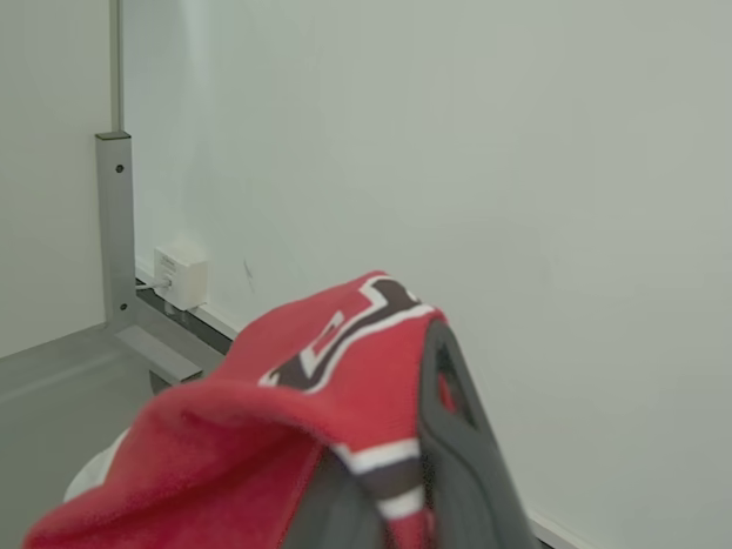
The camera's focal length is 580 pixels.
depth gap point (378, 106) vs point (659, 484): 110 mm
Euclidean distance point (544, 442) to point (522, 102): 399 mm
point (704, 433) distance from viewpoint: 555 mm
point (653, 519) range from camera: 615 mm
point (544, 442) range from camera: 682 mm
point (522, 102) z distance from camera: 596 mm
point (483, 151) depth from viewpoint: 637 mm
